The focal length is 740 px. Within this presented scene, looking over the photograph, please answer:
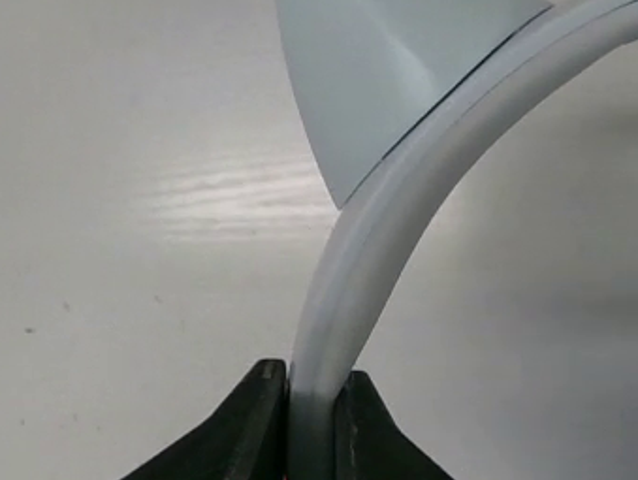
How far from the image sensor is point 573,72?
0.376 ft

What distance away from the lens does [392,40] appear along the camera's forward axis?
0.117 metres

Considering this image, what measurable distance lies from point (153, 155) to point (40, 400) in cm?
14.2

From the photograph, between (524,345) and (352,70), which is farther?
(524,345)

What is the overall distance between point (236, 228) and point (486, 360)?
0.429 feet

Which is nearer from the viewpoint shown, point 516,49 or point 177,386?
point 516,49

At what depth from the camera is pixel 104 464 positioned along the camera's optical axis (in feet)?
1.234

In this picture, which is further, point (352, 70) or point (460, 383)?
point (460, 383)

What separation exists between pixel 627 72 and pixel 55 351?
301 millimetres

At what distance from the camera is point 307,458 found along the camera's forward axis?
0.123 metres

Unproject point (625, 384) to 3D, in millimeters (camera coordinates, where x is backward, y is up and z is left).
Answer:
(-312, -63, -133)

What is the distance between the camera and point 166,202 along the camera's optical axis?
0.360m

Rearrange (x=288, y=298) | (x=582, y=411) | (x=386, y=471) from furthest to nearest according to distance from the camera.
(x=288, y=298) > (x=582, y=411) > (x=386, y=471)

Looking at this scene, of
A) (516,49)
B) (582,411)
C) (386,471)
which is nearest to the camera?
(386,471)

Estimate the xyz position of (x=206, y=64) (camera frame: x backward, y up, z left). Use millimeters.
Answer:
(-352, 81, 52)

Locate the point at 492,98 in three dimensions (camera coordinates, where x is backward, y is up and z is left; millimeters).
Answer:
(-112, 21, -26)

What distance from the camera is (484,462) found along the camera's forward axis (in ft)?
1.077

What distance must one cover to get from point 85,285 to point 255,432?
290mm

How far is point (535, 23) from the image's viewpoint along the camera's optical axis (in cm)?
11.5

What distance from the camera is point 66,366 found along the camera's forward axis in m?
0.378

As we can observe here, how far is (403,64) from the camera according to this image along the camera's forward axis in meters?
0.115

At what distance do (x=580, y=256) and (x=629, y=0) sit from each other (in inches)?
8.56

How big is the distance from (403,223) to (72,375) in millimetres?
306
